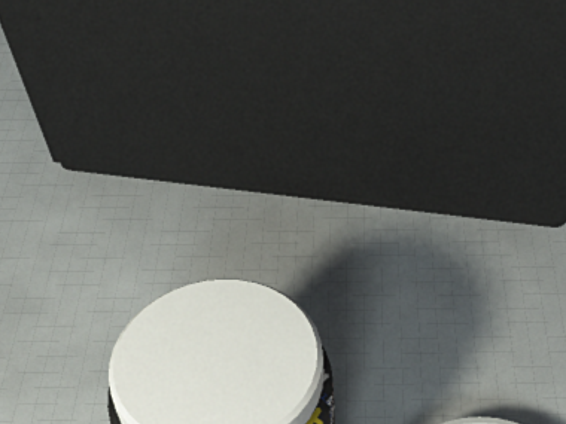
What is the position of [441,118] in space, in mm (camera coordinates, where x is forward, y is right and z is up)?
(556, 82, 49)

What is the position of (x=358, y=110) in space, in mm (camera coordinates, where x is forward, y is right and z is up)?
(566, 39, 53)

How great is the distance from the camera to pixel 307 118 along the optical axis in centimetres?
57.9

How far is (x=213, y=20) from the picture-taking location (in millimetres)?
537

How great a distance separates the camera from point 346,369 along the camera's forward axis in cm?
55.3

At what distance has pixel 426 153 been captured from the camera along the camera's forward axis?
1.906ft

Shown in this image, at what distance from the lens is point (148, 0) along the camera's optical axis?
1.760ft

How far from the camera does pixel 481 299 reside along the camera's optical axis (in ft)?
1.897

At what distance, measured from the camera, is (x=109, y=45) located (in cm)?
56.8

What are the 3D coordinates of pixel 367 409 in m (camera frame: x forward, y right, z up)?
(0.535, 0.042, -0.099)

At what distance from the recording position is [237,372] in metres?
0.413

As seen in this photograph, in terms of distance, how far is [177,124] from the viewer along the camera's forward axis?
606mm
